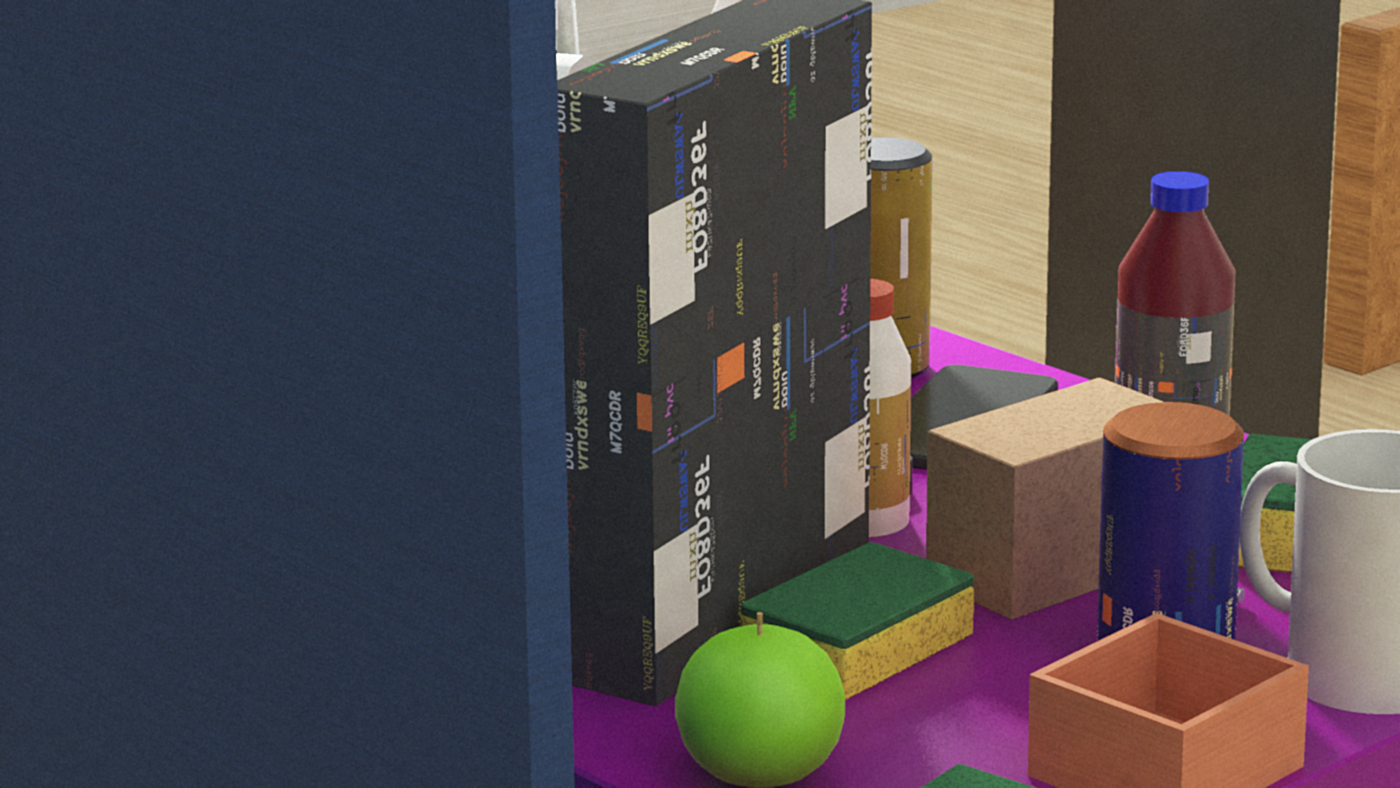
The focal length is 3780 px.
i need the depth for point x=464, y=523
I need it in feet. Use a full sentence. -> Point x=464, y=523 is at a depth of 4.4 ft.
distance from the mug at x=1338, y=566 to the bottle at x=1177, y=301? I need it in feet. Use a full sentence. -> A straight line from the mug at x=1338, y=566 to the bottle at x=1177, y=301 would be 0.9 ft long.
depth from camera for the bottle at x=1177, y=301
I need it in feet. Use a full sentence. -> The distance from the camera to the bottle at x=1177, y=301 comes out to 6.5 ft.
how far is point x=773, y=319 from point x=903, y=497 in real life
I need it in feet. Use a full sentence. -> The vector from point x=903, y=497 to point x=773, y=319 has a length of 0.7 ft.
